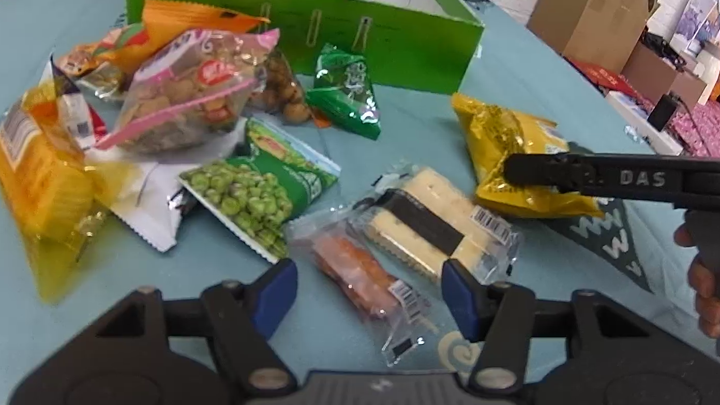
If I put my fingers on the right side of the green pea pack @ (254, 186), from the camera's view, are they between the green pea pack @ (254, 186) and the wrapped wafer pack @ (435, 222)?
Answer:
Yes.
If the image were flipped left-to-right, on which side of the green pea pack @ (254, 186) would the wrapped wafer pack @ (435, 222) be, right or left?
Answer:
Left.
